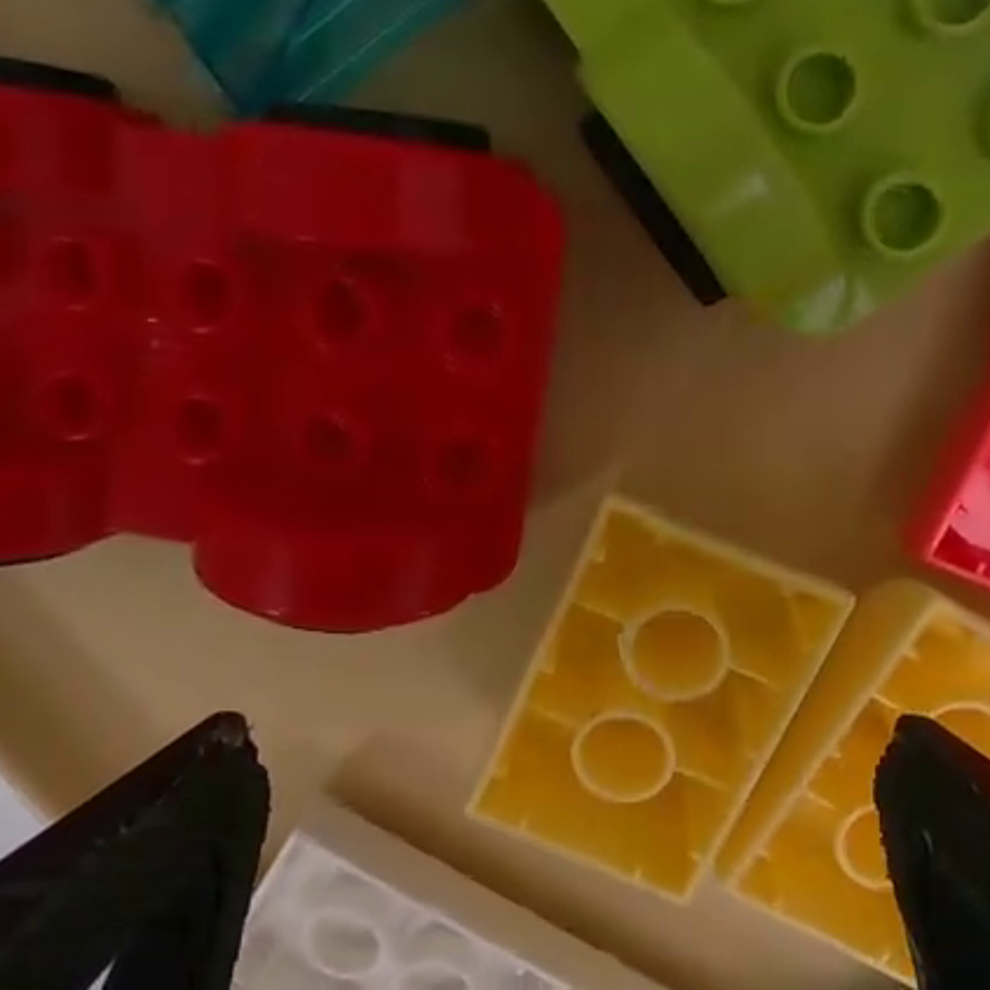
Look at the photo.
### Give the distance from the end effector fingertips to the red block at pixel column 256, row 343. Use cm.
Close to 5.8 centimeters.

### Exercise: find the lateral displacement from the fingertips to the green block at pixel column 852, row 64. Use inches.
Just about 1.2 inches to the right.

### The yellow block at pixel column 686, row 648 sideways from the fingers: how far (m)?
0.015 meters to the right or so.

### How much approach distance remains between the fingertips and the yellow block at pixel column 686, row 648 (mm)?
Looks like 22 millimeters.

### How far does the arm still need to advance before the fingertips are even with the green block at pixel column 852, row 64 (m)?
Approx. 0.033 meters.

